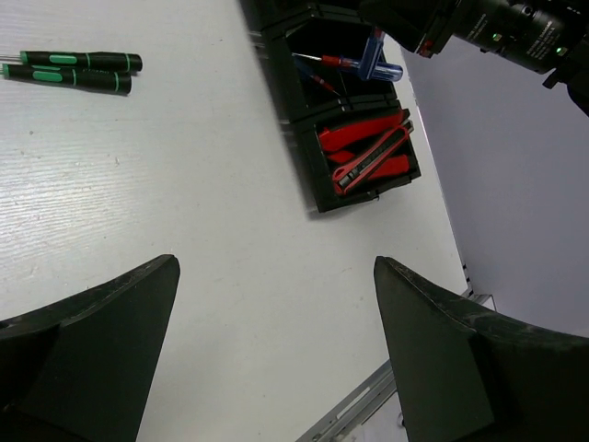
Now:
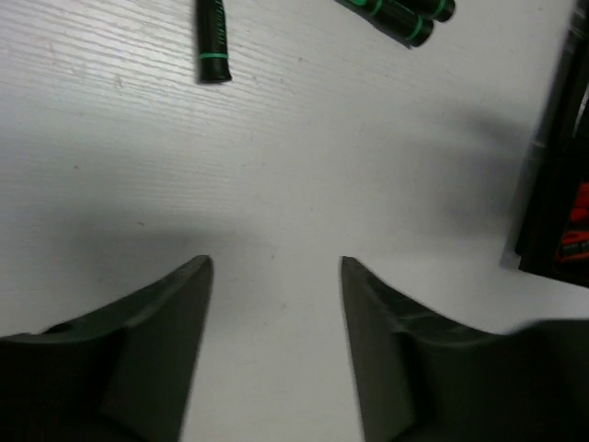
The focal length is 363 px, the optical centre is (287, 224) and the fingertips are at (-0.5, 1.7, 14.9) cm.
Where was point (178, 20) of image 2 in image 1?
out of view
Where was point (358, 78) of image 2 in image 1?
[93, 129]
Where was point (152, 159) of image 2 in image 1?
out of view
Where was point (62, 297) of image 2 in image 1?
out of view
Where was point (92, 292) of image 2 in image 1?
out of view
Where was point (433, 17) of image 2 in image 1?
[129, 70]
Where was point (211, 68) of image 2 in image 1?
out of view
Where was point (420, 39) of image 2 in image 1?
[126, 87]
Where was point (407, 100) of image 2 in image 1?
[147, 130]
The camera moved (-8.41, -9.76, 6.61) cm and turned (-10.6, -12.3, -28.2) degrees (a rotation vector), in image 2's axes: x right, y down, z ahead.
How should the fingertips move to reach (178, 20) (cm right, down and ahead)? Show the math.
Same point in image 1: out of view, so can't triangulate
Depth by eye: about 19.9 cm
Right of the camera: about -6.1 cm
Down from the camera: about -11.3 cm
From the fingertips = (right, down, depth) - fingertips = (-6.1, -11.3, 19.9) - (-0.5, 1.7, 14.9) = (-5.6, -13.0, 5.0) cm
Would the fingertips close on that exact spot? no
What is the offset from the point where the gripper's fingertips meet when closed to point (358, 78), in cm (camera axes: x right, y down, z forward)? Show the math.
Same point in image 1: (93, 129)
Lens distortion: small
Without the rotation = (93, 129) rotated by (10.6, 12.3, 28.2) degrees = (252, 0)
Disparity in x = 252 - 358 = -106 px
Pixels from centre = 252 - 287 = -35 px
Depth = (focal length * move right - pixels from centre * move ahead) / disparity = (363 * (-8.41) - (-35) * 6.61) / (-106) = (-3052.83 - (-231.35)) / (-106) = -2821.48 / (-106) = 26.6 cm
Right of the camera = (x - centre x) * depth / focal length = (358 - 287) * 26.6 / 363 = 5.2 cm
Down from the camera = (y - centre y) * depth / focal length = (78 - 224) * 26.6 / 363 = -10.7 cm
From the fingertips = (right, down, depth) - fingertips = (5.2, -10.7, 26.6) - (-0.5, 1.7, 14.9) = (5.7, -12.4, 11.7) cm
Would the fingertips close on that exact spot? no
